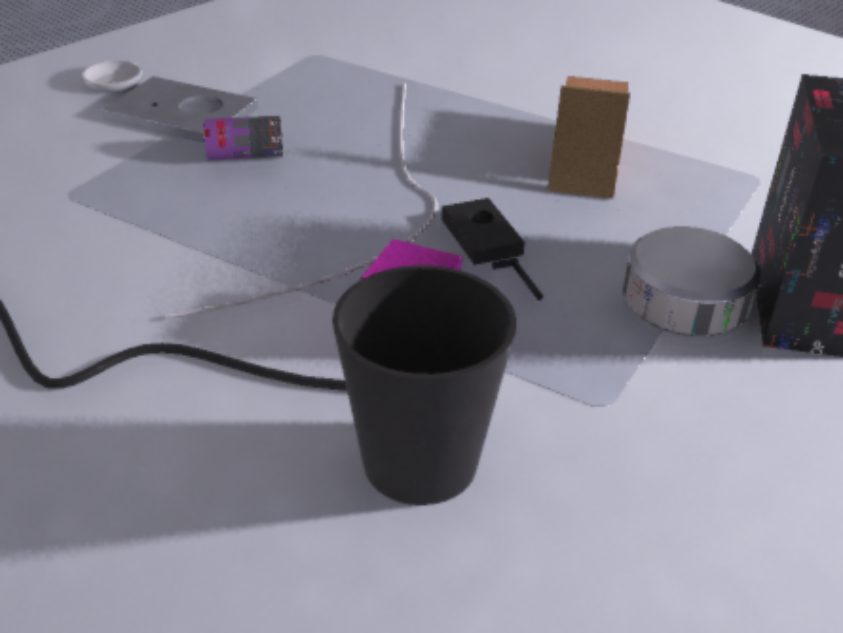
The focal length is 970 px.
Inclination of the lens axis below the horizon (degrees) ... 38 deg
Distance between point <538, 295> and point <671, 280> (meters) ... 0.088 metres
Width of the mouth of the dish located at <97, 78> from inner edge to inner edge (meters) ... 0.049 metres
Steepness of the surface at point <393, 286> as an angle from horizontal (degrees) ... 82 deg
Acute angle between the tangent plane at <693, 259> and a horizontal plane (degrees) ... 0 deg
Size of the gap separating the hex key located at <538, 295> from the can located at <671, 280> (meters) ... 0.054 metres
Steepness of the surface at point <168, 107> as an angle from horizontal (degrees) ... 0 deg
